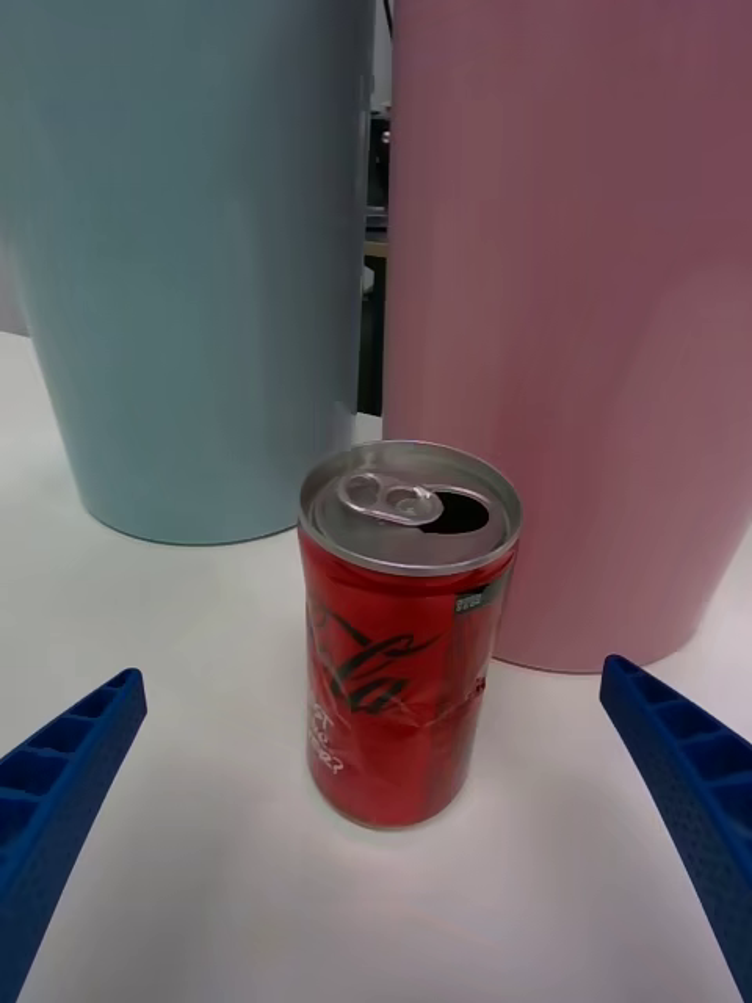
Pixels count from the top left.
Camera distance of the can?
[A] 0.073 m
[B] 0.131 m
B
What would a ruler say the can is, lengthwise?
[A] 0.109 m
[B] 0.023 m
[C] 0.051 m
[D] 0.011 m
A
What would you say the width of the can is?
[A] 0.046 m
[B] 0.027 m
A
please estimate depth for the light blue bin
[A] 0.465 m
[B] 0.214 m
B
